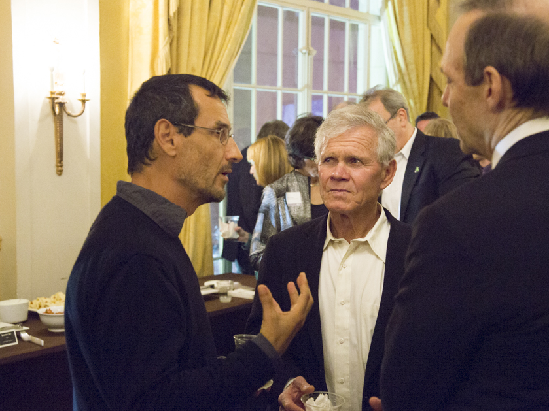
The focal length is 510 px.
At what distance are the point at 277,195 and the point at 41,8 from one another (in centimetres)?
185

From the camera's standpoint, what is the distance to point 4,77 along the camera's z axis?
3.07 metres

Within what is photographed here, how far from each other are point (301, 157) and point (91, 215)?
1.47 m

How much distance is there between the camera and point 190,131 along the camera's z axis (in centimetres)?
133

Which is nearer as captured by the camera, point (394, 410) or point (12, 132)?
point (394, 410)

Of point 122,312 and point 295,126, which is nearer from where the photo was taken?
point 122,312

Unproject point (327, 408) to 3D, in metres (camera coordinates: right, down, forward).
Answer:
(0.13, 0.50, 1.25)

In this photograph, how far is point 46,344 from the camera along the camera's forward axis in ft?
7.09

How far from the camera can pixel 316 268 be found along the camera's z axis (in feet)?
5.41

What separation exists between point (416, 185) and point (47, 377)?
2.05m

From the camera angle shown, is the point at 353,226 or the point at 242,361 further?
the point at 353,226

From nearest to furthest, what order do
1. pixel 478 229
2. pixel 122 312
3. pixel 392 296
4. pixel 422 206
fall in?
pixel 478 229
pixel 122 312
pixel 392 296
pixel 422 206

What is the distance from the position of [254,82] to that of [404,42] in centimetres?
195

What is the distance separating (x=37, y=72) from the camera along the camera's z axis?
313cm

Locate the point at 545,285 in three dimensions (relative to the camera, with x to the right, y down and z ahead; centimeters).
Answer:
(44, 13, 82)

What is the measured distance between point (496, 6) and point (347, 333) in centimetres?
101

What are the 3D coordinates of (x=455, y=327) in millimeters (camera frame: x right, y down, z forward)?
(304, 206, 857)

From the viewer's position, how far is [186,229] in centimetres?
397

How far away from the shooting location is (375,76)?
236 inches

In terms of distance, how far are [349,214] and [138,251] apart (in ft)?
2.67

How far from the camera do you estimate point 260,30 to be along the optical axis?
4834 millimetres

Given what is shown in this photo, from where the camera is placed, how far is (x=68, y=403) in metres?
2.37

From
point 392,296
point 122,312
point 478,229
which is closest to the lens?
point 478,229
